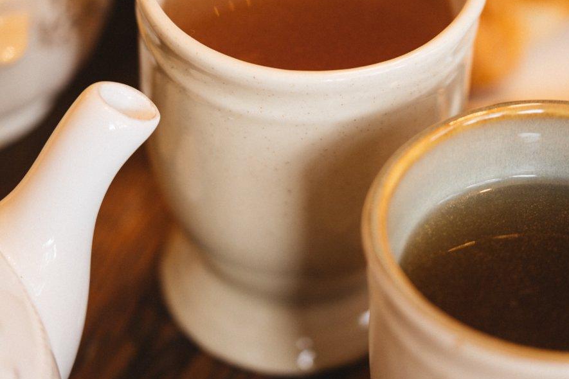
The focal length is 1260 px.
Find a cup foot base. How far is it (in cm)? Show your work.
Location: (259, 320)
Opposite edges: (162, 286), (366, 352)
Apparent size = sqrt((366 - 162)^2 + (352 - 286)^2) = 214 px
Physical size ≈ 5.2 cm
Depth = focal length * physical size / apparent size = 1260 * 5.2 / 214 = 30.6 cm
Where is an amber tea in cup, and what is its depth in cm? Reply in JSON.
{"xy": [308, 1], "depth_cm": 29.6}
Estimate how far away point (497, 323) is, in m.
0.24
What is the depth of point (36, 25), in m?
0.32
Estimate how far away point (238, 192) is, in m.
0.27
